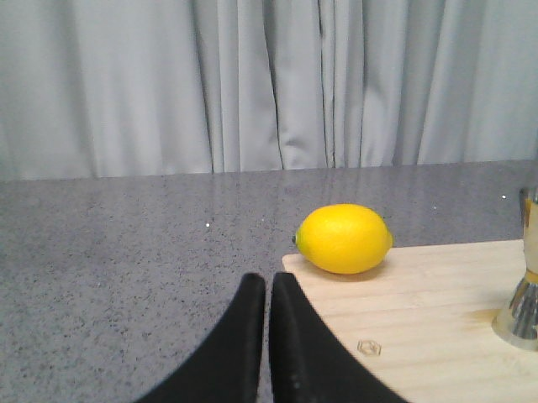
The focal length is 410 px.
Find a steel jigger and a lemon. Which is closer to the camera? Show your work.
Steel jigger: at (514, 323), depth ≈ 31.5 cm
Lemon: at (345, 238), depth ≈ 36.5 cm
Comparison: 31.5 < 36.5
Answer: steel jigger
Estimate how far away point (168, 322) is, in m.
0.357
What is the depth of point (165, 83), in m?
0.651
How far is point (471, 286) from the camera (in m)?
0.383
